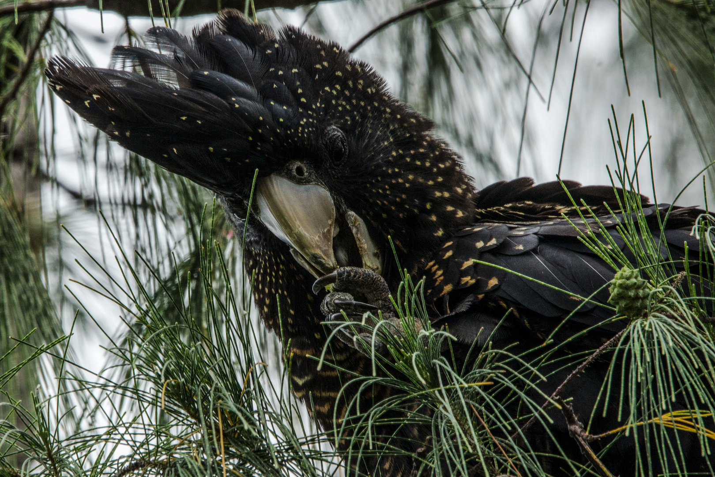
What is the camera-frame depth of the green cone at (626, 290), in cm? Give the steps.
Opposite edges: (629, 269), (629, 319)
Actual size across the view ≈ 2.0 cm
Size in pixels = 319 − 269 = 50 px
Focal length ≈ 12760 px
Depth = focal length × actual size ÷ size in pixels = 12760 × 2.0 ÷ 50 = 510.4 cm
